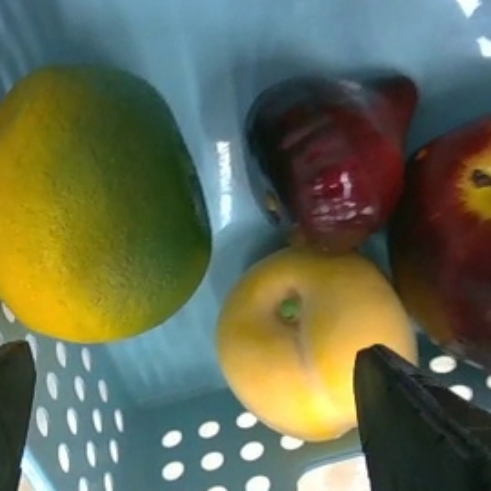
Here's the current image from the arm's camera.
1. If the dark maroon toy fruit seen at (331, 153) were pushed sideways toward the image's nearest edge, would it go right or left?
right
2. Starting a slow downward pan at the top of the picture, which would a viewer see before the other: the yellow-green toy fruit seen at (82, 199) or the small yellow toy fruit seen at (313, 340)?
the yellow-green toy fruit
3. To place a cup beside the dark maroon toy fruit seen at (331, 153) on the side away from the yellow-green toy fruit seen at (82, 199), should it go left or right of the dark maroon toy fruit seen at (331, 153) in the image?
right
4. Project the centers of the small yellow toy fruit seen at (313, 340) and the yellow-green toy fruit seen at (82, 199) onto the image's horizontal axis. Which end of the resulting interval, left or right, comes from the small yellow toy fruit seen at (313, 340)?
right
